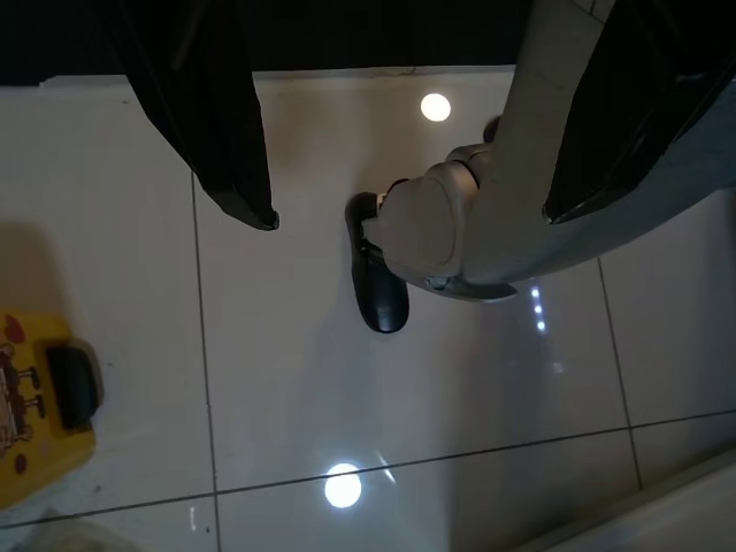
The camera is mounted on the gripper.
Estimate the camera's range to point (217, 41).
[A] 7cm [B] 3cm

[A] 7cm

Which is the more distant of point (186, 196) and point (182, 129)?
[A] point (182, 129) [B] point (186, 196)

[B] point (186, 196)

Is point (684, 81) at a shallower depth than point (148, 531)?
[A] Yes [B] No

[A] Yes

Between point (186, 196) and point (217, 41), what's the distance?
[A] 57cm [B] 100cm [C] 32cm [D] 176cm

[A] 57cm

